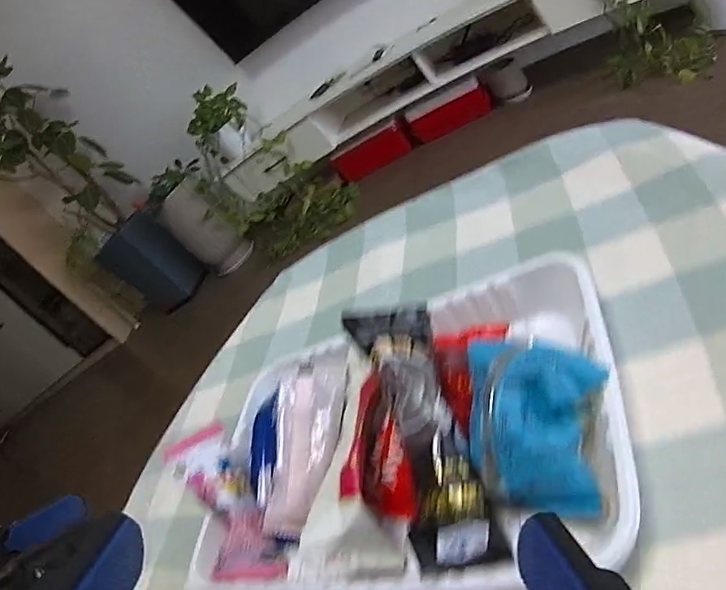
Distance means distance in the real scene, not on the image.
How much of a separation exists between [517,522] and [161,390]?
80.33 inches

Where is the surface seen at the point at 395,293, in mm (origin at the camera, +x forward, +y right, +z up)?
(436, 29, 1)

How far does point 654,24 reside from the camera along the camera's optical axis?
53.62 inches

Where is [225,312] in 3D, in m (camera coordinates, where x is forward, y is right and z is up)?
(2.115, -0.598, -0.068)

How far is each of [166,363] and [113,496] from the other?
71.0 centimetres

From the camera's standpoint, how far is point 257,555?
276 mm

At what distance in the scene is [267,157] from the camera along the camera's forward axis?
2068 mm

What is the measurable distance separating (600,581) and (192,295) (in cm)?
267.6

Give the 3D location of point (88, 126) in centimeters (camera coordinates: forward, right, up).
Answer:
(227.9, -143.0, 96.7)

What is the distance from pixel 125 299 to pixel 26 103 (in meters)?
1.411

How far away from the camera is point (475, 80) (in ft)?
6.064

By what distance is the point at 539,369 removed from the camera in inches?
8.78

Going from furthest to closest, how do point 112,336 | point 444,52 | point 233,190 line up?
point 112,336 → point 233,190 → point 444,52

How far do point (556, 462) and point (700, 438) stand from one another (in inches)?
3.03

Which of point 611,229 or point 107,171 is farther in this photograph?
point 107,171

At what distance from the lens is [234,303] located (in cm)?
211.9

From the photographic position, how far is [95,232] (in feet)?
8.331

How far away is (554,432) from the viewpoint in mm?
204

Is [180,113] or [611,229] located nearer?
[611,229]

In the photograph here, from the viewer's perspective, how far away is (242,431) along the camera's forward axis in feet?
1.208

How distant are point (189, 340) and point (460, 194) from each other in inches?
75.55

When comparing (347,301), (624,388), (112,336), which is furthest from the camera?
(112,336)

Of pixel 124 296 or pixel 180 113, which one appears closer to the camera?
pixel 180 113
